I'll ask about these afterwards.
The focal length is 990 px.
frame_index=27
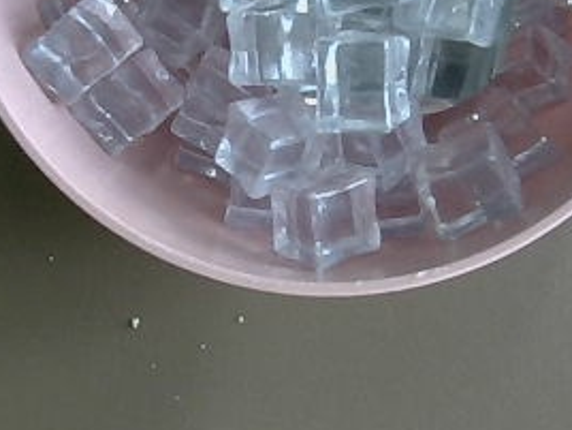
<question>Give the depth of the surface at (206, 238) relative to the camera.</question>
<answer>approx. 27.7 centimeters</answer>
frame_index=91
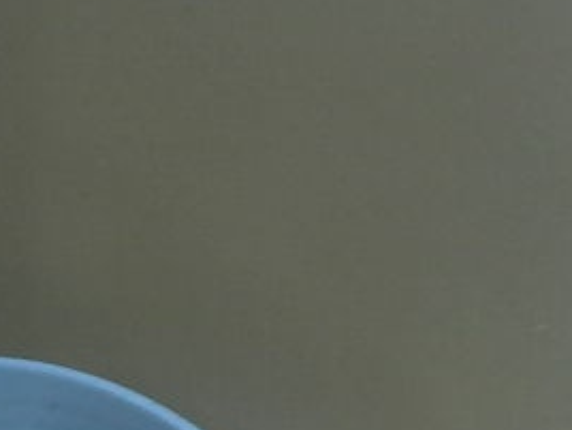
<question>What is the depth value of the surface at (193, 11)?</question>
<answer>approx. 32.0 centimeters</answer>
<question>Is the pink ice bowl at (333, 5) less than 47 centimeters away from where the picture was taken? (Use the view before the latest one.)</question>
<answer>yes</answer>
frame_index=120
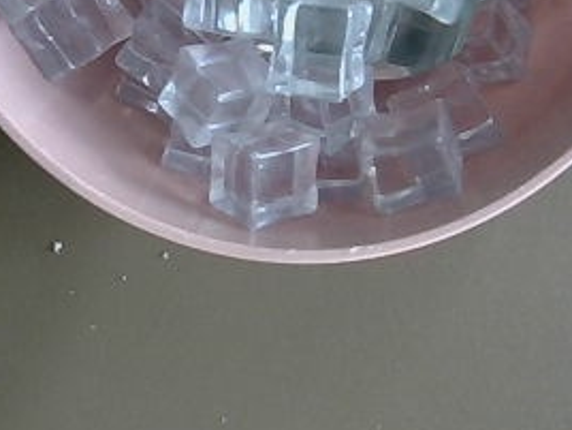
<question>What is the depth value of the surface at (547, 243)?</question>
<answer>approx. 34.6 centimeters</answer>
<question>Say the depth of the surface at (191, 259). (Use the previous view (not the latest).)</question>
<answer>approx. 31.3 centimeters</answer>
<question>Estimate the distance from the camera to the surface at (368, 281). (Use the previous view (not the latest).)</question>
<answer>approx. 30.8 centimeters</answer>
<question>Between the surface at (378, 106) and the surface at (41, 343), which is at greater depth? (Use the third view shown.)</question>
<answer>the surface at (41, 343)</answer>
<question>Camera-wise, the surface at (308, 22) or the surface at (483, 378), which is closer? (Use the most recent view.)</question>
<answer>the surface at (308, 22)</answer>
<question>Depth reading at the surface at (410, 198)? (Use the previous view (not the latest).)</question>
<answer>approx. 30.8 centimeters</answer>
